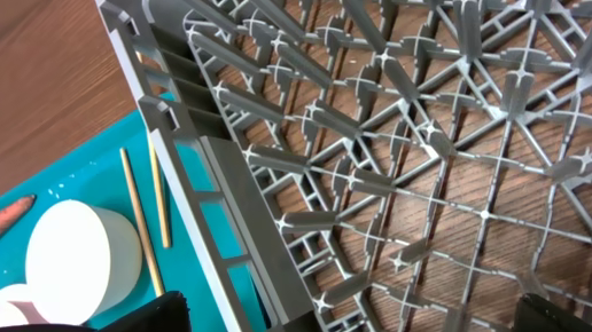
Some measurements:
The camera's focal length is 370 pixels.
Input: If the camera pans right, will the white bowl at (84, 251) drift toward the middle of the frame?
A: no
B: yes
Output: A
Input: If the white bowl at (84, 251) gets towed away from the middle of the image, which side goes first, right or left?
A: right
B: left
Output: B
